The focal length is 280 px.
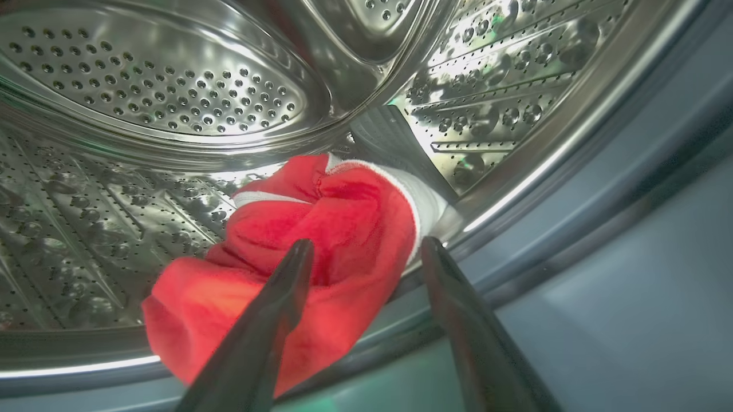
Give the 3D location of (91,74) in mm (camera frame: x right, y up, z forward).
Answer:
(-258, 139, 245)

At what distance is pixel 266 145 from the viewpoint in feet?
1.10

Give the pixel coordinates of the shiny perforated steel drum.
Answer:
[160,86]

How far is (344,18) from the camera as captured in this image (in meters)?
0.27

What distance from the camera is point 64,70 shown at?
9.39 inches

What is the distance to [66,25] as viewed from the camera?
0.21 metres

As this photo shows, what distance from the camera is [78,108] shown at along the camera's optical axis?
0.843ft

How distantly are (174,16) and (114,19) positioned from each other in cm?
4.8

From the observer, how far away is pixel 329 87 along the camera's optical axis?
0.32 metres

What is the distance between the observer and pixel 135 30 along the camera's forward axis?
234 mm

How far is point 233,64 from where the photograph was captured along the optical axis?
279mm

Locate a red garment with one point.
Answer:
(320,229)

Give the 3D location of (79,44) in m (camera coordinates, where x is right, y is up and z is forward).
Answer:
(-0.255, 0.158, 0.227)

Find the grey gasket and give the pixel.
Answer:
(601, 189)
